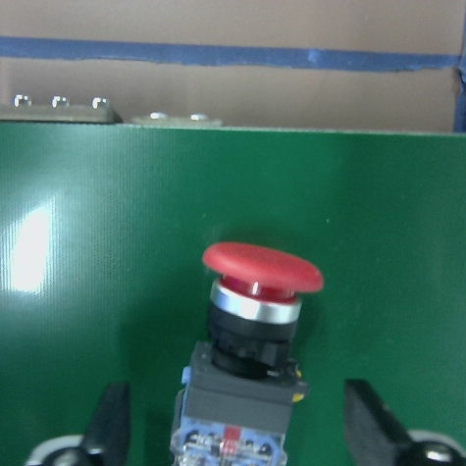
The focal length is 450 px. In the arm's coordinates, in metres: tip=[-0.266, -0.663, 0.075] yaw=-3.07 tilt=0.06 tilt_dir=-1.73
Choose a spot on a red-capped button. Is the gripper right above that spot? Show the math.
Red-capped button: at (263, 271)
Where the gripper would land: (234, 400)
Error right in the picture ≈ 0.009 m
Error up in the picture ≈ 0.046 m
Picture right, in the arm's axes = (cos(yaw), sin(yaw)) = (cos(-3.07), sin(-3.07)) = (-0.997, -0.072)
Picture up, in the arm's axes = (-sin(yaw), cos(yaw)) = (0.072, -0.997)
Move = error right × picture right + error up × picture up = 0.009 × (-0.997, -0.072) + 0.046 × (0.072, -0.997) = (-0.006, -0.047) m
New position = tip + move = (-0.266, -0.663) + (-0.006, -0.047) = (-0.272, -0.710) m
Length of the move = √((-0.006)² + (-0.047)²) = 0.047 m
Lined up (within 0.02 m)? 0.047 ≥ 0.02, so no
